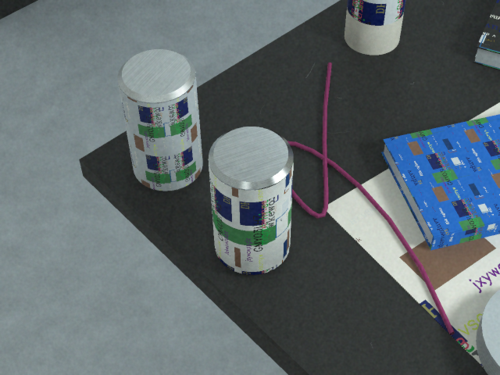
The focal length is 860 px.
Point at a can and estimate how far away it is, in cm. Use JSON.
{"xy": [251, 198], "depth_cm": 65.0}
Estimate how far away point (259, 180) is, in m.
0.642
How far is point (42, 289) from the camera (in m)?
1.763
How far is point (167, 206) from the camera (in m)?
0.783
